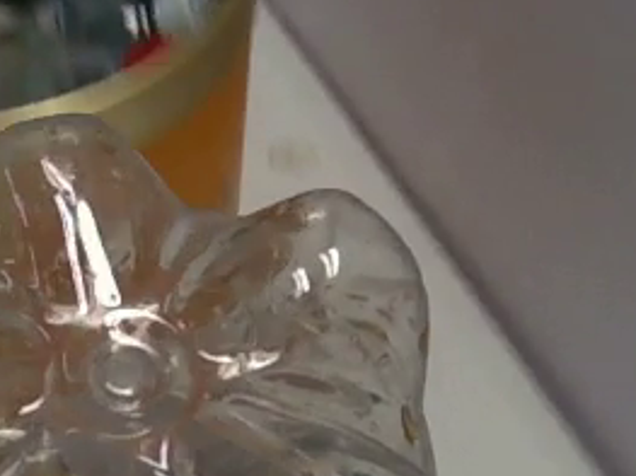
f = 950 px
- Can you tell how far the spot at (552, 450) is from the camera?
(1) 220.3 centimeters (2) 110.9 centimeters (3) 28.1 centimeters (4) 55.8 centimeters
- 4
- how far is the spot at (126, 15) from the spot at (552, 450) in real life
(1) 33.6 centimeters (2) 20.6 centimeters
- 1
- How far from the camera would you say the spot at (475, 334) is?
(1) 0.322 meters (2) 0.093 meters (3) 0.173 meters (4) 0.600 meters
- 4
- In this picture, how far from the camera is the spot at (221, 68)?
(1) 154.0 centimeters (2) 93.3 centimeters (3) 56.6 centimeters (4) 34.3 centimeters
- 4
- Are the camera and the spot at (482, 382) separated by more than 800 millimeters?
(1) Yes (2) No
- 2
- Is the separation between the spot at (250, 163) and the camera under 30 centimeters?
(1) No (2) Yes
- 1
